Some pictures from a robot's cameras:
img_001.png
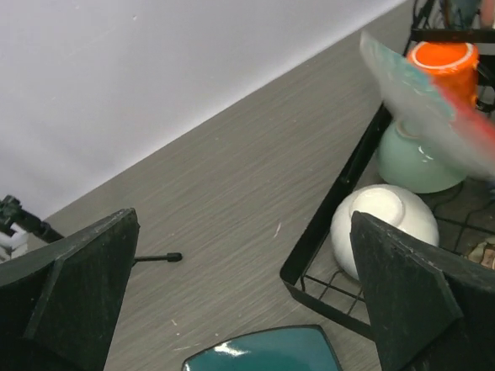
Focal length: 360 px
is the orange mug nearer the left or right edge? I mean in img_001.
Right.
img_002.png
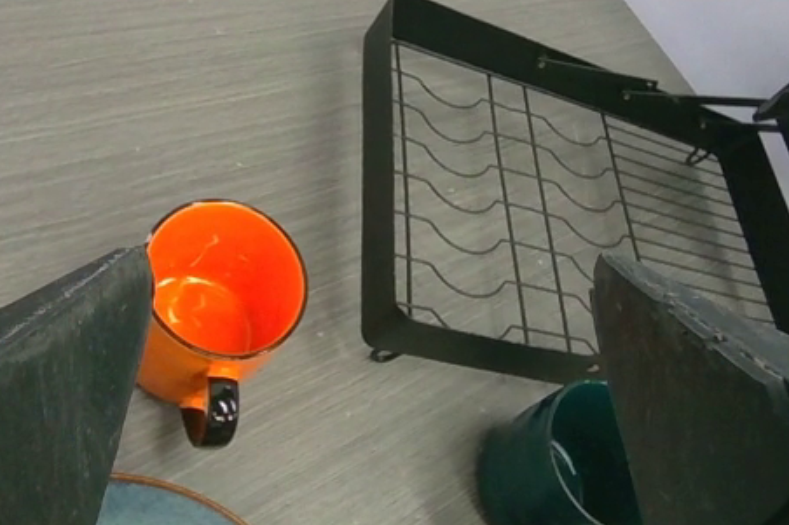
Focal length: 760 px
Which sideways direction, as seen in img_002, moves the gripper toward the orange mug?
Left.
